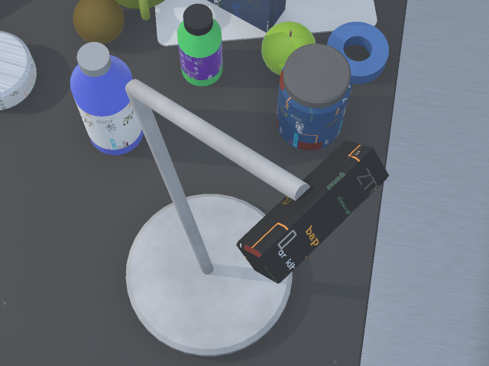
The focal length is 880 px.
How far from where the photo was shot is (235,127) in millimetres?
967

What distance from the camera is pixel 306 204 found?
478 millimetres

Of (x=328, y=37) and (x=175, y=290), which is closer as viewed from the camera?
(x=175, y=290)

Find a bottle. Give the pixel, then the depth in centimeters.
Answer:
(200, 46), 90.8 centimeters

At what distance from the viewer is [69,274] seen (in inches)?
35.69

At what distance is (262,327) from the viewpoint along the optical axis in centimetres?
87.0

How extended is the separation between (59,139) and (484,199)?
37.48 inches

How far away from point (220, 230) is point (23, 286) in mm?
210

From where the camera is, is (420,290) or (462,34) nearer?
(420,290)

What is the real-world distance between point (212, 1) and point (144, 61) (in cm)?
10.7

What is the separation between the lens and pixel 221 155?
0.955 metres

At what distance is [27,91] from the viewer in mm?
968

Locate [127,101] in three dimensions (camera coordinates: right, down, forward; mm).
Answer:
(-114, -80, 864)

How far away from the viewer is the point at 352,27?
39.02 inches

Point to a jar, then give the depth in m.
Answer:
[312,96], 0.850 m

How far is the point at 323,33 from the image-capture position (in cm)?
101.0

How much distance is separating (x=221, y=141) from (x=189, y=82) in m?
0.466

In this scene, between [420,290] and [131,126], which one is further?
[420,290]

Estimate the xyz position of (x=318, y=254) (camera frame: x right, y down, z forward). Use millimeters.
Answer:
(77, 74, 916)
